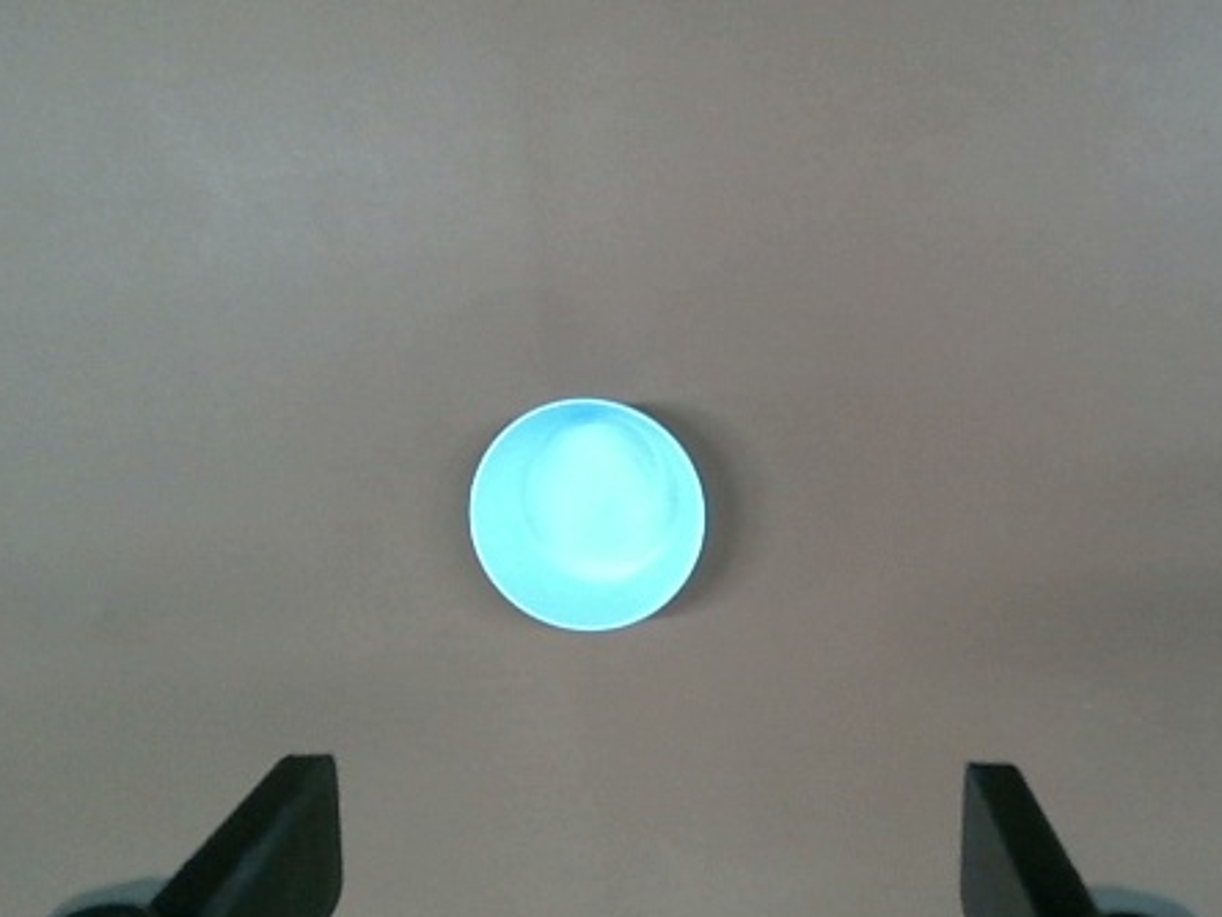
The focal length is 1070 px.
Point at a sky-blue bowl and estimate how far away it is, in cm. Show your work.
Position in the image: (587, 513)
Endpoints: (472, 514), (703, 514)
Size in the image = 703 - 472 = 231 px
True size ~ 12.1 cm
Distance from the camera = focal length * true size / size in the image = 1070 * 12.1 / 231 = 56.0 cm
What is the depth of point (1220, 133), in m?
0.540
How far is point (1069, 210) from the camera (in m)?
0.549
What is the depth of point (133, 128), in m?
0.566
